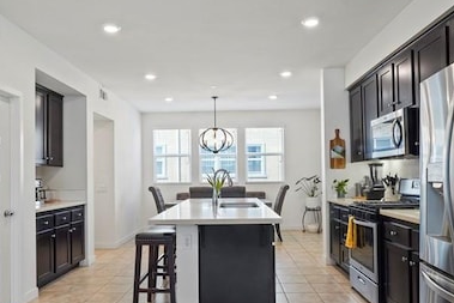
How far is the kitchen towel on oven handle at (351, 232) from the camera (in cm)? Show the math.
Edges: (350, 215), (350, 249)
Actual size ~ 33.6 cm
Size in the image = 249 - 215 = 34 px
Focal length ~ 380 px
Distance = focal length * actual size / size in the image = 380 * 33.6 / 34 = 375.5 cm
